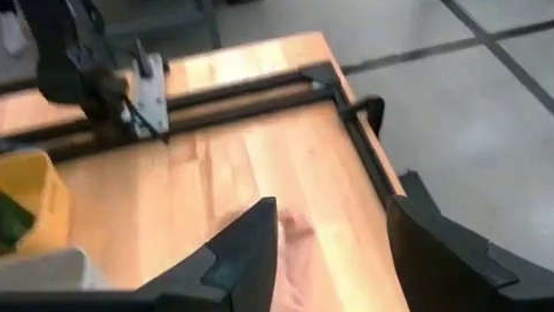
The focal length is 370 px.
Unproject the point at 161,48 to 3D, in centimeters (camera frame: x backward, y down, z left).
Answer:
(-214.5, -61.3, 65.5)

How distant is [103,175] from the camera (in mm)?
594

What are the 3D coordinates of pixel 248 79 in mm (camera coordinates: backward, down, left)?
(-684, -140, 51)

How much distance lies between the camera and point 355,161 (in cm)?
56.7

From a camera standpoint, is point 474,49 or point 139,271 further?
point 474,49

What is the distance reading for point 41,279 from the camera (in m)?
0.462

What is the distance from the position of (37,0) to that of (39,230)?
27.3 cm

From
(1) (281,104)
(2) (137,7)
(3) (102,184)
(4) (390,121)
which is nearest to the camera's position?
(3) (102,184)

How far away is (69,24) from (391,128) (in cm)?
148.1

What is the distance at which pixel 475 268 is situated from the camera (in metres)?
0.063

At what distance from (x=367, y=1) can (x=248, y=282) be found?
2.580 meters

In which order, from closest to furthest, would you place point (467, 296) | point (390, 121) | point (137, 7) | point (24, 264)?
1. point (467, 296)
2. point (24, 264)
3. point (390, 121)
4. point (137, 7)

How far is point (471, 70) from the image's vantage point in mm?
1907

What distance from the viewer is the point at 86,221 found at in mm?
546

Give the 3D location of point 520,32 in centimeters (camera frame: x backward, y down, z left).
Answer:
(-205.8, -71.3, -140.7)

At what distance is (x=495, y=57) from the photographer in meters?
1.951

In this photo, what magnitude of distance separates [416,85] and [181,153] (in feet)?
5.199

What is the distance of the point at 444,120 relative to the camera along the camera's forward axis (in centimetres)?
172.1

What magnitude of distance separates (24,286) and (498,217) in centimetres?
150.7

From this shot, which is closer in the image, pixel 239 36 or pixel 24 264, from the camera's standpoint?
pixel 24 264

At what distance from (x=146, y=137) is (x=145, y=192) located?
0.102m

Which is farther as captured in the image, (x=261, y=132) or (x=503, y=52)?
(x=503, y=52)

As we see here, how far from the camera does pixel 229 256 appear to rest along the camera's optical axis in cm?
7.1
